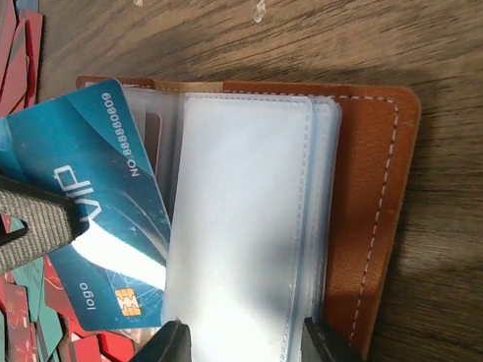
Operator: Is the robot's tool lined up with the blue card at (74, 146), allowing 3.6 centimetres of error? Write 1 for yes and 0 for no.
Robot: 0
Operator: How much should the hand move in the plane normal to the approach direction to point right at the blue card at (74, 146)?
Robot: 2.2 inches left; 1.4 inches up.
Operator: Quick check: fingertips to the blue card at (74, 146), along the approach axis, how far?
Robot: ~1.9 inches.
